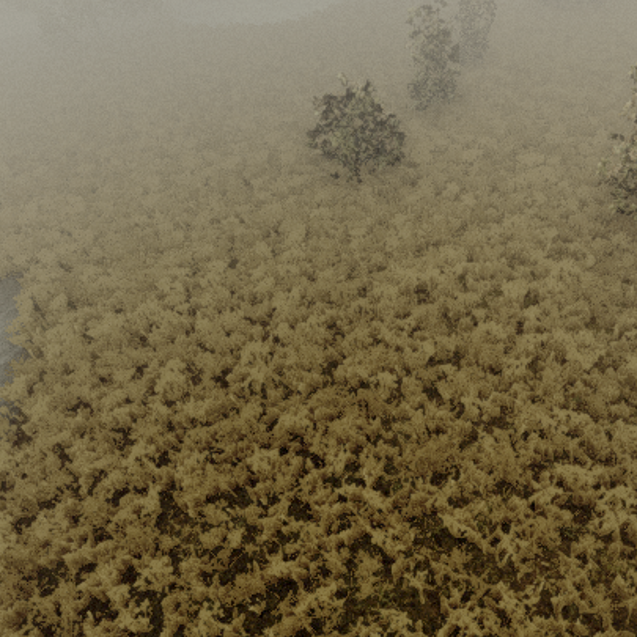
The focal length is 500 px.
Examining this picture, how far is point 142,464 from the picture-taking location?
922 cm

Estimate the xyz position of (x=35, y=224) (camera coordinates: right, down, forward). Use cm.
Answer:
(-956, -322, 1802)

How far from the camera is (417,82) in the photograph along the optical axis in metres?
19.6

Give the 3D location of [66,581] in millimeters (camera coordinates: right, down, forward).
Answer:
(-3861, 4072, 8104)

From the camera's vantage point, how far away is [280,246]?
572 inches

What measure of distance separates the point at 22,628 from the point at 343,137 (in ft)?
44.9

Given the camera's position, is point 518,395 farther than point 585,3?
No

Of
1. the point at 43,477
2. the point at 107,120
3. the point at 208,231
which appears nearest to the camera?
the point at 43,477

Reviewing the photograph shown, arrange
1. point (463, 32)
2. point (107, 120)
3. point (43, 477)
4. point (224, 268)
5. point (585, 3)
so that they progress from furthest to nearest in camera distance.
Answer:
point (585, 3)
point (107, 120)
point (463, 32)
point (224, 268)
point (43, 477)

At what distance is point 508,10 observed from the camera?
34.3 m

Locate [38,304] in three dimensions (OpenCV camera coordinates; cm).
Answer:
(-742, -38, 1411)

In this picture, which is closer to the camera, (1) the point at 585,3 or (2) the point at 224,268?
(2) the point at 224,268

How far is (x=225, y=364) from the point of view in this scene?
36.6 ft

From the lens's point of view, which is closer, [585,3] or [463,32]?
[463,32]

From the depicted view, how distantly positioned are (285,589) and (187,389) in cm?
481

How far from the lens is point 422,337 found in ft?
35.1

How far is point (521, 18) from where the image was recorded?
102 ft

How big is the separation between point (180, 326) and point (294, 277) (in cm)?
310

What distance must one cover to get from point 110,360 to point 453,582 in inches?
322

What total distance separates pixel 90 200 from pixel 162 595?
50.8ft

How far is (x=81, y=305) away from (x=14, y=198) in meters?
8.89

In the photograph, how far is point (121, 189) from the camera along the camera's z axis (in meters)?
19.5
